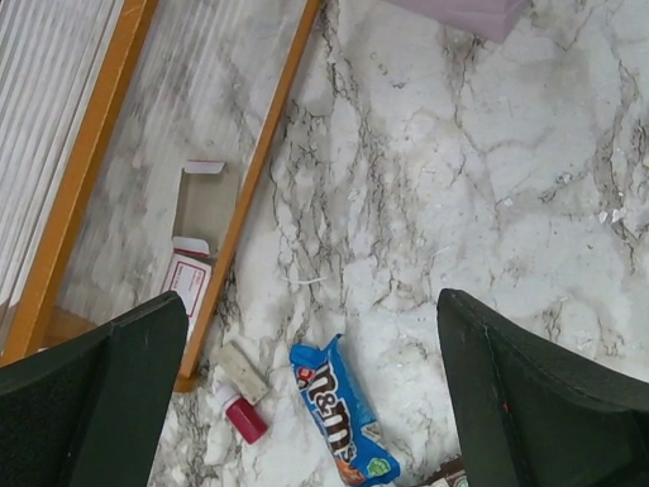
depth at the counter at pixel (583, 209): 14.3 inches
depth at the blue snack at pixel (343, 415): 14.2 inches
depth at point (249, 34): 17.8 inches
